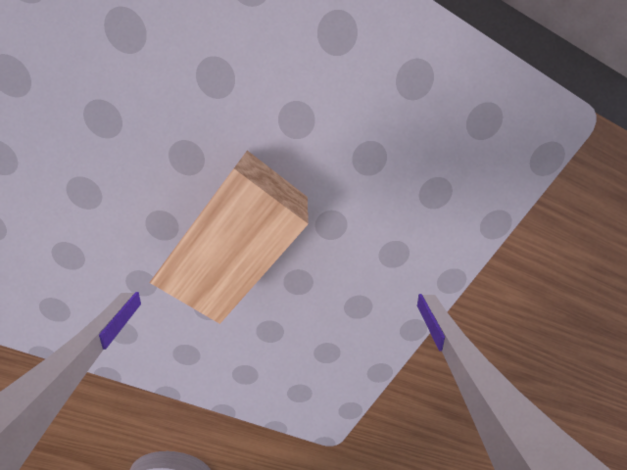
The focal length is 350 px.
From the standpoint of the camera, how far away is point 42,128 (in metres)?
0.227

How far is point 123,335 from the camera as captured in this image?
299mm

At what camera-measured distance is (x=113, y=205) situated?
250mm

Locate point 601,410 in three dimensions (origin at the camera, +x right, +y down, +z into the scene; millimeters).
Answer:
(292, 179, 355)

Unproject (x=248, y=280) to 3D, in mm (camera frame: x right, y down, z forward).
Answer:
(-41, 29, 221)

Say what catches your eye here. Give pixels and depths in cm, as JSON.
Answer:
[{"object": "block", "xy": [234, 239], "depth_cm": 20.8}]

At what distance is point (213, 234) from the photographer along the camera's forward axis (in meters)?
0.207

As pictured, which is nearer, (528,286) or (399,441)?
(528,286)

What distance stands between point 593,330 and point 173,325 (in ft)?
1.205

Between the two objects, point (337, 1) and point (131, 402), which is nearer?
point (337, 1)

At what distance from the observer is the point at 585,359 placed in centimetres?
32.5

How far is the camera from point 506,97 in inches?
8.91

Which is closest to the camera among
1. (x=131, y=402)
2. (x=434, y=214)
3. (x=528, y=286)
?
(x=434, y=214)

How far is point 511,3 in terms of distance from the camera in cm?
96.4

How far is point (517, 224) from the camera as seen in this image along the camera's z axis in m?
0.265

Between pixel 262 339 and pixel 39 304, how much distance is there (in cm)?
18.2

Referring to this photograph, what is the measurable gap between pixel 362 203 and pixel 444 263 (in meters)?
0.085

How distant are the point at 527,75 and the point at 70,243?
0.338 meters
